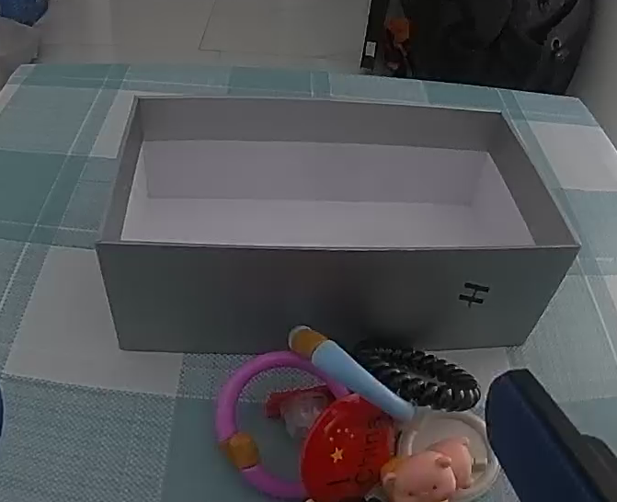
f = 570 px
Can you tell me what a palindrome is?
A palindrome is a word or phrase that reads the same forwards and backwards.
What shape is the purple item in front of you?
A round ring
What distance separates the blue-handled stick near (x=348, y=362) from the camera?
Approximately 6.9 inches
Can you tell me whether the checked tablecloth near (x=21, y=454) or the point at (x=362, y=152) is closer to the camera?
The checked tablecloth near (x=21, y=454)
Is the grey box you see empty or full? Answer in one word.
Empty
What's the distance from my viewpoint to the spot near (x=430, y=477)?
Approximately 6.8 inches
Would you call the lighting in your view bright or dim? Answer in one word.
Dim
